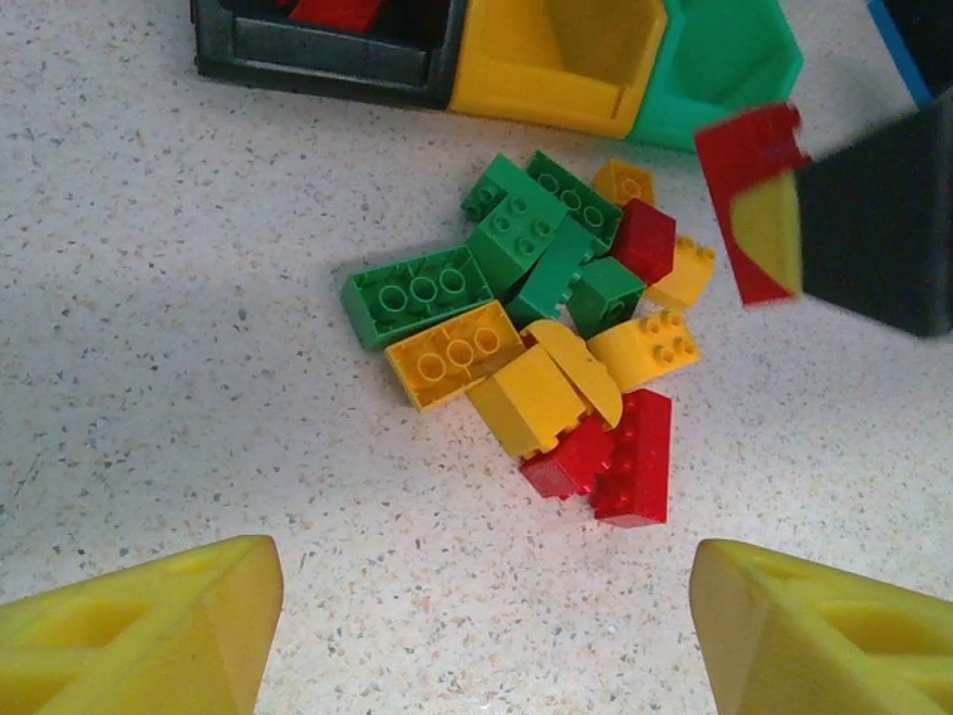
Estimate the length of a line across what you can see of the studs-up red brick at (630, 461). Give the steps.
Physical size ≈ 6.6 cm
Endpoints: (627, 527), (634, 391)
Size in the image = √((634 − 627)² + (527 − 391)²) = 136 px
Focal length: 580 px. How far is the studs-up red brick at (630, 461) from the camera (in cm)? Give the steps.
Distance = focal length × physical size ÷ size in the image = 580 × 6.6 ÷ 136 = 28.1 cm
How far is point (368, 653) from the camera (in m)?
0.23
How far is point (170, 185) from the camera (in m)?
0.26
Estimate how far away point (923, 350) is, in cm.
47.0
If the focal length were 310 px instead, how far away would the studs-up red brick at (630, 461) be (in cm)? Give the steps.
Distance = focal length × physical size ÷ size in the image = 310 × 6.6 ÷ 136 = 15.0 cm
